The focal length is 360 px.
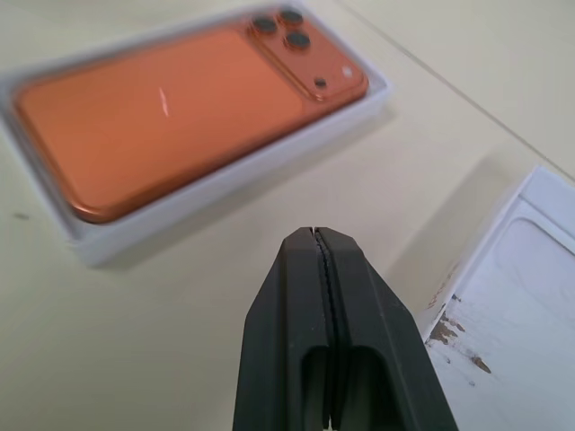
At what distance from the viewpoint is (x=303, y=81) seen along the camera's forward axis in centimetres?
18.2

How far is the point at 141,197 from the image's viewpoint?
0.135m

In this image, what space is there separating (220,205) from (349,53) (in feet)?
0.410

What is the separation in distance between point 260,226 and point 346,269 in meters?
0.085

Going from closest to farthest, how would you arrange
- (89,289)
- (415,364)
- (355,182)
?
(415,364)
(89,289)
(355,182)

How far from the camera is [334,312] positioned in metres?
0.064

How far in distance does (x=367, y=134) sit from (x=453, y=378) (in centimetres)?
12.4

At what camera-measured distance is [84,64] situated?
0.163 m

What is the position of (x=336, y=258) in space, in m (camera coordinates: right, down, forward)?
(0.011, 0.009, 0.075)

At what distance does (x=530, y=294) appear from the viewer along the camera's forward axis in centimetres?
15.3

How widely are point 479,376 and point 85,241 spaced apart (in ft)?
0.494

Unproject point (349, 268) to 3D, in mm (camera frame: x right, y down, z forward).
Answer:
(14, 11, 72)

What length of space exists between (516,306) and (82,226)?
6.95 inches

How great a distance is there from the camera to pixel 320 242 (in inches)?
3.28

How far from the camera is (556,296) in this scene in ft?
0.508

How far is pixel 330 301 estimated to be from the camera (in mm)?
68

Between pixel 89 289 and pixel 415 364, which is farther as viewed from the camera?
pixel 89 289

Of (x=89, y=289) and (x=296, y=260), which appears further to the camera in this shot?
(x=89, y=289)

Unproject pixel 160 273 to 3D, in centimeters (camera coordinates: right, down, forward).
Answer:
(-4.7, 2.2, 13.5)

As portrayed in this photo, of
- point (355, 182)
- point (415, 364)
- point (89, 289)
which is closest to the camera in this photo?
point (415, 364)

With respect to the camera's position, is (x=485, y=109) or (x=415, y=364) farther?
(x=485, y=109)

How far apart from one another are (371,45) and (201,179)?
0.163 m

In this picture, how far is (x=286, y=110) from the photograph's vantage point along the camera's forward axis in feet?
0.565
